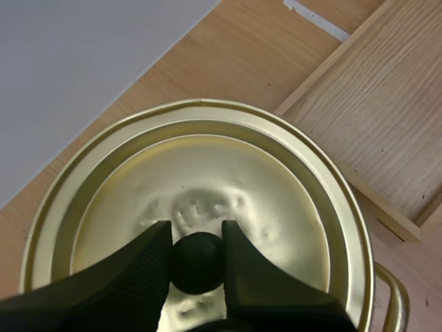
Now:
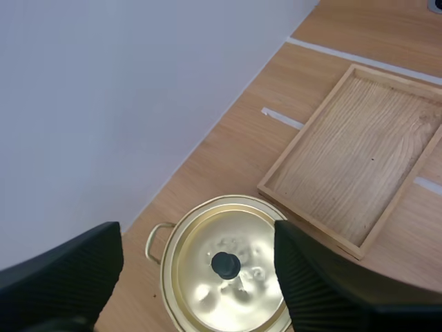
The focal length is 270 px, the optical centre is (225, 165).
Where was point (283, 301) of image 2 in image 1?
hidden
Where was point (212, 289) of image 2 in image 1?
hidden
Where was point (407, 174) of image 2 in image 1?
out of view
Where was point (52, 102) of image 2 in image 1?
out of view
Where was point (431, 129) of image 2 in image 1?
out of view
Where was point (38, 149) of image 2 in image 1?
out of view
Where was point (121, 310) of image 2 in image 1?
hidden
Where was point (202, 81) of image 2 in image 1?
out of view
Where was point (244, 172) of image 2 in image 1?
[248, 92]
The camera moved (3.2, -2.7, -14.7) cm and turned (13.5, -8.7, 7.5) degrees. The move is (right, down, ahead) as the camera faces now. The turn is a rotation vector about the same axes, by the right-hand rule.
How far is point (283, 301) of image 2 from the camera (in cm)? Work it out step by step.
In image 1: hidden, so can't triangulate
Depth ≈ 27.6 cm
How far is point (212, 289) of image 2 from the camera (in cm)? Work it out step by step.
In image 1: hidden, so can't triangulate
Depth ≈ 29.7 cm
